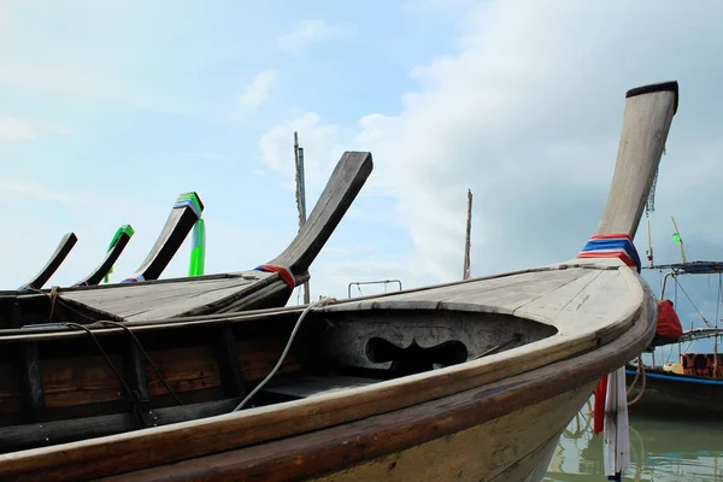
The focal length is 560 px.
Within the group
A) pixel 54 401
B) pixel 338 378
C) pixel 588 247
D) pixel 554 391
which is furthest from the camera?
pixel 588 247

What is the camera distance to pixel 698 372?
15516 mm

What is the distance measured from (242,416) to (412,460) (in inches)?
18.4

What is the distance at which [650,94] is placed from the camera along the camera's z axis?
18.0 feet

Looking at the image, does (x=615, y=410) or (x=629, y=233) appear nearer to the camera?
(x=615, y=410)

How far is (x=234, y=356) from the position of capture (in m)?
2.80

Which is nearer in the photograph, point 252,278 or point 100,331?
point 100,331

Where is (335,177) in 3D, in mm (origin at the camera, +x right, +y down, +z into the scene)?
(-282, -690, 6062)

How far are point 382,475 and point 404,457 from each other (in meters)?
0.06

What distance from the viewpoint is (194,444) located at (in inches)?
38.0

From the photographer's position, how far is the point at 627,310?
248 cm

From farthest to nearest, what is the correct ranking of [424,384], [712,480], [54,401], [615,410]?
[712,480] → [615,410] → [54,401] → [424,384]

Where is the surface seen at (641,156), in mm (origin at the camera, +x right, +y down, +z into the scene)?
(2630, -797, 5219)

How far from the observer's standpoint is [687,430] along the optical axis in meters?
11.1

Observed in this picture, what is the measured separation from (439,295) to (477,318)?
48cm

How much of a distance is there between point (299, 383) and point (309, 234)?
3.08 m

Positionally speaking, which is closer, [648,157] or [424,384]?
[424,384]

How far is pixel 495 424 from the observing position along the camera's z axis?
151cm

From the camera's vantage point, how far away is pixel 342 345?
10.2ft

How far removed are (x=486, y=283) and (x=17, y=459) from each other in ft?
10.4

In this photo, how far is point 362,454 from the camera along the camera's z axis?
1119mm

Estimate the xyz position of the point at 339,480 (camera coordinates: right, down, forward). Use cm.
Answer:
(-5, 49, 114)

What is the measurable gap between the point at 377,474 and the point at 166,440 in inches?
19.3
